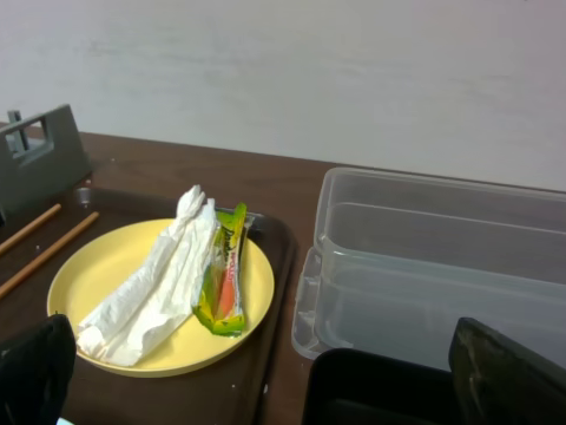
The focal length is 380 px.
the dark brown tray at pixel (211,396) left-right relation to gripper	left
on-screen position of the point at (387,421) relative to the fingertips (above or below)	below
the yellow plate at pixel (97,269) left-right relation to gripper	left
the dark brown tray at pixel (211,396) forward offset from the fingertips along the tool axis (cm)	10.9
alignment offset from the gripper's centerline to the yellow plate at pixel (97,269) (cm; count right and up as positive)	[-14.8, -12.3]
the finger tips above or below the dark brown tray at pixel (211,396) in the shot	above
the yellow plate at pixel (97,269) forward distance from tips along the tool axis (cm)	22.3
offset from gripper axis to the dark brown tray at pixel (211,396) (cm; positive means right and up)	[-3.1, -14.8]
